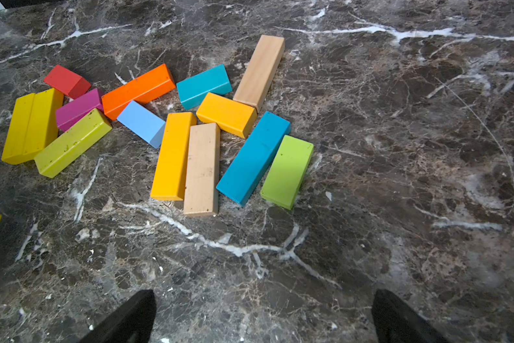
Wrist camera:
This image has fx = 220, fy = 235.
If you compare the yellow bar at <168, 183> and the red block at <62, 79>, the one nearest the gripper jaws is the yellow bar.
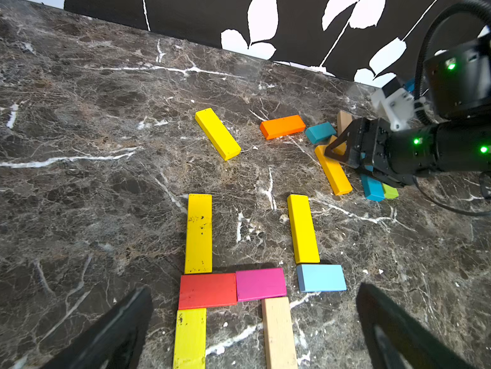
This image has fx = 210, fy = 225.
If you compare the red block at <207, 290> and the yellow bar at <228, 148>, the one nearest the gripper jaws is the red block.
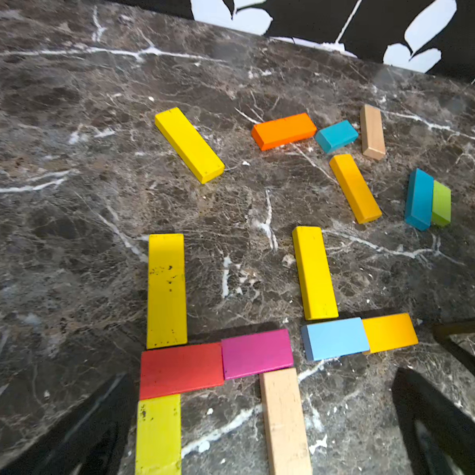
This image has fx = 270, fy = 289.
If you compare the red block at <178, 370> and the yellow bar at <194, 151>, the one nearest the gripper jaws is the red block.
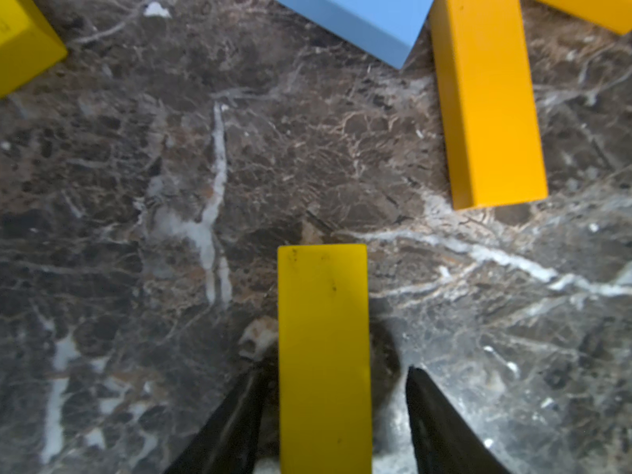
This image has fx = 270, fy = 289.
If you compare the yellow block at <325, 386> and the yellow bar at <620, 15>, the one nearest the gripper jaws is the yellow block.
